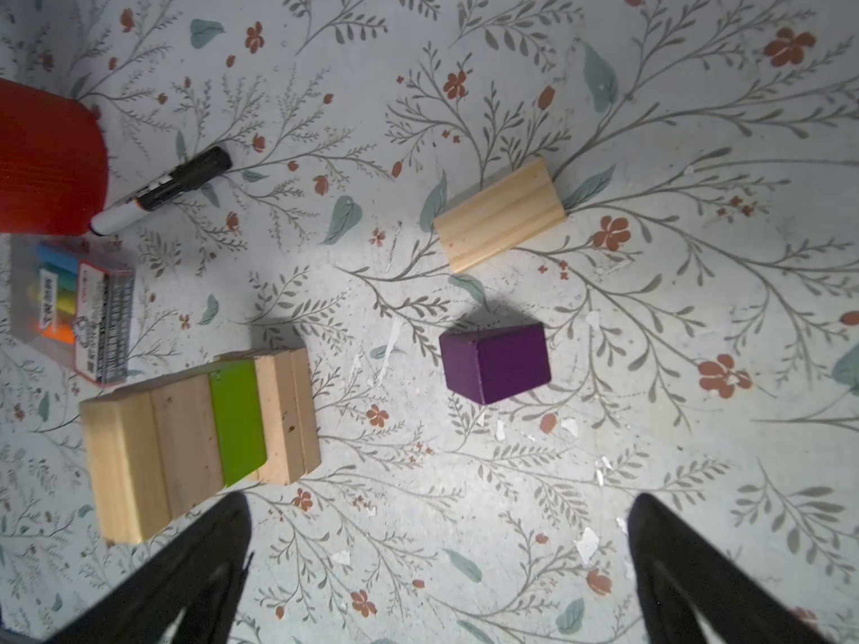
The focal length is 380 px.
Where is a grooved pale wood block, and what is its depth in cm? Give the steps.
Pixel: (514, 210)
Opposite edges: (441, 245), (553, 187)
Size in the image = √((553 - 441)² + (245 - 187)²) = 126 px
Physical size ≈ 5.9 cm
Distance from the camera = focal length · physical size / size in the image = 380 · 5.9 / 126 = 17.8 cm
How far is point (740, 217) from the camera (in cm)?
16.0
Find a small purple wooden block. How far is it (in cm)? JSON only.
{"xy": [495, 363], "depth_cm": 18.1}
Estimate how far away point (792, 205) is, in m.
0.154
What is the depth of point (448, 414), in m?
0.219
